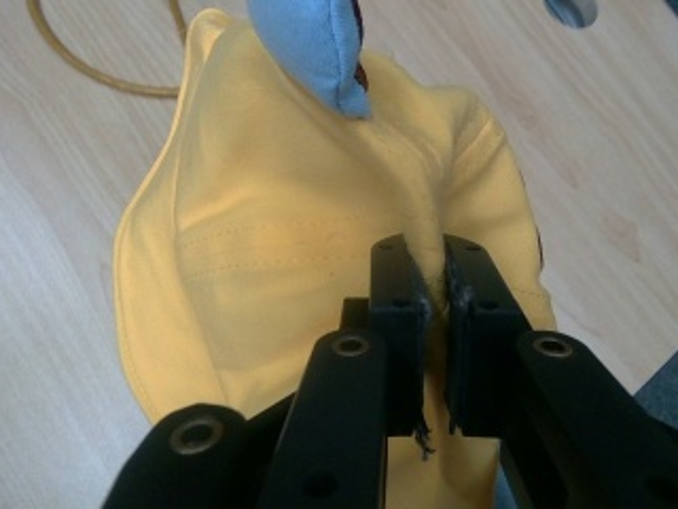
(1) Which object, point (524, 372) or point (170, 43), has more distance to the camera? Reply in plain English.
Solution: Looking at point (524, 372) and point (170, 43), the one further back is point (170, 43).
(2) is point (70, 121) behind point (306, 179) depth-wise
Reply YES or NO.
Solution: YES
(3) How far off is point (306, 179) from point (488, 215)? Reply in plain English.
Solution: A string stretched from point (488, 215) to point (306, 179) would measure 2.5 inches.
(4) I'm trying to figure out if point (348, 346) or point (488, 215) is closer to the camera. Which? Reply in plain English.
Solution: Between point (348, 346) and point (488, 215), the one that comes first in depth is point (348, 346).
(5) how far away is point (115, 200) from the camera in this shot
Reply in plain English.
Solution: The z-distance from the camera to point (115, 200) is 10.6 inches.
